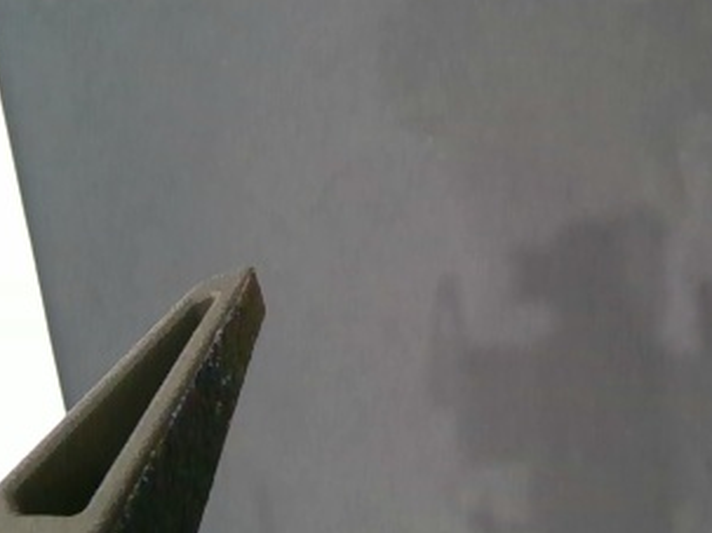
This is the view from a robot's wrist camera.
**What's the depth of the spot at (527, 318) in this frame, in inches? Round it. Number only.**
12

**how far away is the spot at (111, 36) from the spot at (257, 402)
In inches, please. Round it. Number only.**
7

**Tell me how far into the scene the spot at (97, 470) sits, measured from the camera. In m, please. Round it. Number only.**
0.09

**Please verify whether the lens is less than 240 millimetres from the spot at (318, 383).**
no

